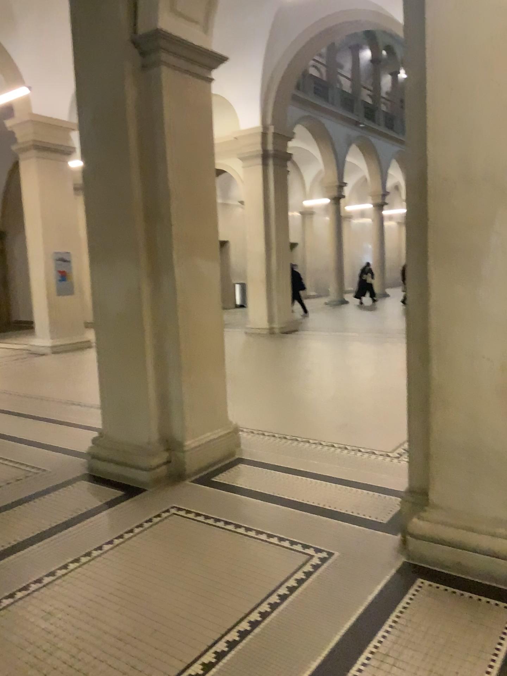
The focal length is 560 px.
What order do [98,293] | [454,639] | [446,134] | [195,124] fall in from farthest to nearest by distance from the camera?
[98,293], [195,124], [446,134], [454,639]

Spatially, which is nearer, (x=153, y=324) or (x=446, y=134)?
(x=446, y=134)

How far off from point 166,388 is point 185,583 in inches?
65.0

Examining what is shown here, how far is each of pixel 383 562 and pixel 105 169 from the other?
325cm

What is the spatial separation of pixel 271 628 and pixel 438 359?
1520 millimetres

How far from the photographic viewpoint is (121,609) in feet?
8.62

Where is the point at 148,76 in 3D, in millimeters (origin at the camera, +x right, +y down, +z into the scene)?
(-738, -1793, 3973)

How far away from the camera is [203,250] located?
4.29 meters

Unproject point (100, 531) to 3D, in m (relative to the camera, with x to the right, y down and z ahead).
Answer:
(-0.93, 1.22, 3.43)

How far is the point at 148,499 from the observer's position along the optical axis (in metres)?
3.88

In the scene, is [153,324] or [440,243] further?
[153,324]

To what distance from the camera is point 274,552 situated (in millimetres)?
3104

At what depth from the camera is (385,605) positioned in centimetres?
259

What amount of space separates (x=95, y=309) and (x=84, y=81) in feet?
5.56

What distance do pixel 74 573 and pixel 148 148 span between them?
9.21 ft

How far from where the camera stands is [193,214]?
4211mm

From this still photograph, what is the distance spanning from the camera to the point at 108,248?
4.28m

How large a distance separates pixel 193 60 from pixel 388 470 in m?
3.34

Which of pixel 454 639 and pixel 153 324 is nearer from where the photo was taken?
pixel 454 639

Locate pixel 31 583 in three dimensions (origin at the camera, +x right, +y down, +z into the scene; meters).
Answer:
(-1.13, 1.29, 2.87)

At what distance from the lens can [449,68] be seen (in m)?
2.69

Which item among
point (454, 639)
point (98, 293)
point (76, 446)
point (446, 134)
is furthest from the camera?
point (76, 446)

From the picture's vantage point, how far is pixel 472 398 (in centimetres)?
274
